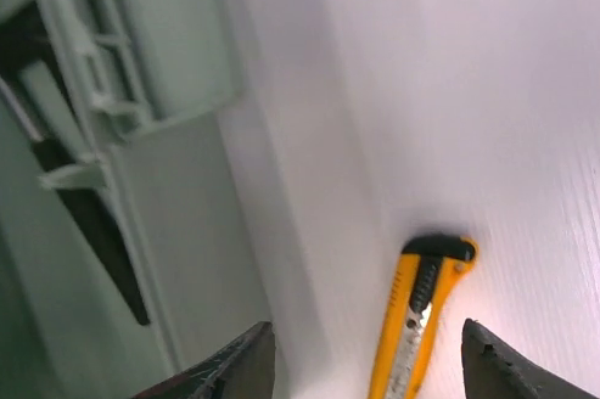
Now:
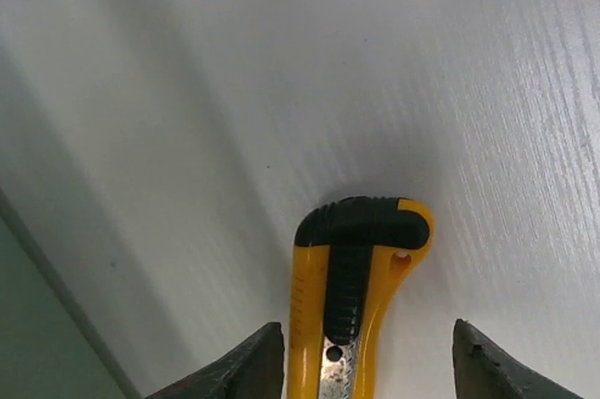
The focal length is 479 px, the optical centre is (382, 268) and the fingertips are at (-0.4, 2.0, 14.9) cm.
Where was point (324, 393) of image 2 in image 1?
[400, 350]
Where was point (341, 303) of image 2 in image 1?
[421, 290]
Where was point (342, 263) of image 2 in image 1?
[425, 266]
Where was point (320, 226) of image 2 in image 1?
[416, 244]
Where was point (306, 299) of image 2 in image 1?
[401, 286]
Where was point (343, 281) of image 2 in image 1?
[424, 277]
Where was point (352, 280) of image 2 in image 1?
[429, 277]
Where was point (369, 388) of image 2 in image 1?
[428, 352]
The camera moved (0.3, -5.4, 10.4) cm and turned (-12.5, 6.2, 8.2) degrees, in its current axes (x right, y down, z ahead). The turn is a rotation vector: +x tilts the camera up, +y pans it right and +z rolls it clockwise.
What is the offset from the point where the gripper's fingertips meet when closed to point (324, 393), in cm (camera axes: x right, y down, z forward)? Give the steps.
In image 1: (400, 350)
Lens distortion: small
With the camera's turn undone = (400, 350) rotated by (12.5, -6.2, -8.2) degrees = (352, 245)
Disparity in y = 245 - 393 = -148 px
Pixels from centre = 245 - 268 = -23 px
Depth = (focal length · move down - pixels from centre · move ahead) / disparity = (479 · (-5.4) - (-23) · 10.4) / (-148) = (-2586.6 - (-239.2)) / (-148) = -2347.4 / (-148) = 15.9 cm
Right of the camera = (x - centre x) · depth / focal length = (324 - 382) · 15.9 / 479 = -1.9 cm
Down from the camera = (y - centre y) · depth / focal length = (393 - 268) · 15.9 / 479 = 4.1 cm
Offset = (right, down, depth) - fingertips = (-1.9, 4.1, 15.9) - (-0.4, 2.0, 14.9) = (-1.5, 2.1, 1.0) cm
Would the fingertips close on that exact spot? no
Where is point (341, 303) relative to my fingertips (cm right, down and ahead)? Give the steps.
In image 1: (421, 290)
Lens distortion: small
With the camera's turn undone = (421, 290) rotated by (12.5, -6.2, -8.2) degrees = (364, 183)
Disparity in y = 183 - 303 = -120 px
Pixels from centre = 183 - 268 = -85 px
Depth = (focal length · move down - pixels from centre · move ahead) / disparity = (479 · (-5.4) - (-85) · 10.4) / (-120) = (-2586.6 - (-884)) / (-120) = -1702.6 / (-120) = 14.2 cm
Right of the camera = (x - centre x) · depth / focal length = (341 - 382) · 14.2 / 479 = -1.2 cm
Down from the camera = (y - centre y) · depth / focal length = (303 - 268) · 14.2 / 479 = 1.0 cm
Offset = (right, down, depth) - fingertips = (-1.2, 1.0, 14.2) - (-0.4, 2.0, 14.9) = (-0.8, -1.0, -0.7) cm
Would the fingertips close on that exact spot? maybe
